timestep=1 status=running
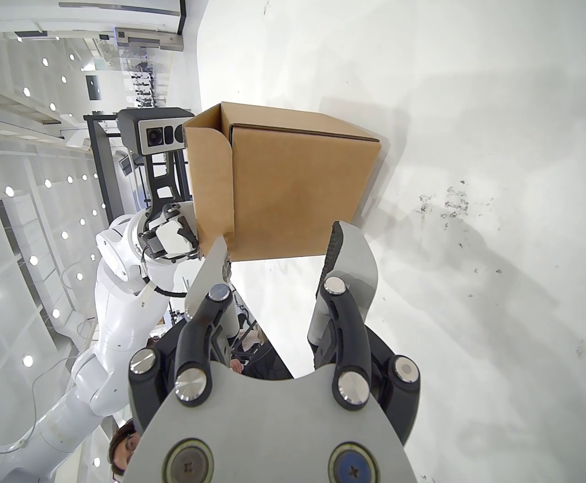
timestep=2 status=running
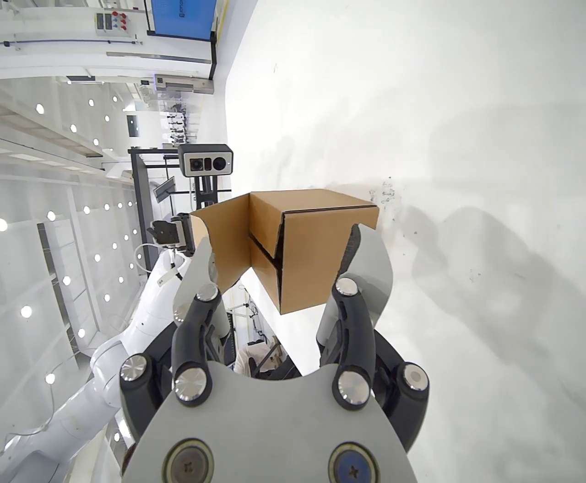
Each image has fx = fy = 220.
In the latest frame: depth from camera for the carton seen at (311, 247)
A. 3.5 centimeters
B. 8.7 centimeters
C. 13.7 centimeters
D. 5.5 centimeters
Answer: C
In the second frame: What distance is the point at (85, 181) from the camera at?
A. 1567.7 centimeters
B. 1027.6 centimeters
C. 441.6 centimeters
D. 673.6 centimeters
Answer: C
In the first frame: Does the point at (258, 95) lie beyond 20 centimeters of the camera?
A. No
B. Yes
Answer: B
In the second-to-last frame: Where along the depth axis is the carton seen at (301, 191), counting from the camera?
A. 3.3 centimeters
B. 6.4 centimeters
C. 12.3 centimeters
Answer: C
